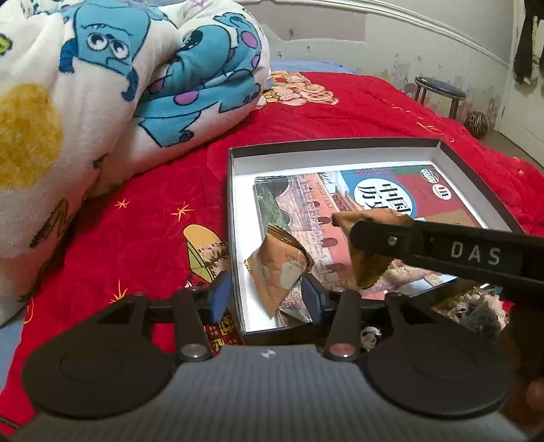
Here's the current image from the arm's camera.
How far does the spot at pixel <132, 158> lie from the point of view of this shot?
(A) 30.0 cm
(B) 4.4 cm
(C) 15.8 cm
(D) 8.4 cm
(A) 30.0 cm
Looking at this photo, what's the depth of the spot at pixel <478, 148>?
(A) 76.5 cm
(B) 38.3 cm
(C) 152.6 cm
(B) 38.3 cm
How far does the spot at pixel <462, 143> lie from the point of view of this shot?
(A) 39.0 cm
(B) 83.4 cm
(A) 39.0 cm
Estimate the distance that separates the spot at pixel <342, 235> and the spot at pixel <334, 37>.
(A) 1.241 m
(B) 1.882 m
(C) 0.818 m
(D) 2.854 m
(A) 1.241 m
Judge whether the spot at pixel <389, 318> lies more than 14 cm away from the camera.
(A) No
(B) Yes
(A) No
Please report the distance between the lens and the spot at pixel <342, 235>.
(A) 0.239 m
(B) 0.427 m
(A) 0.239 m
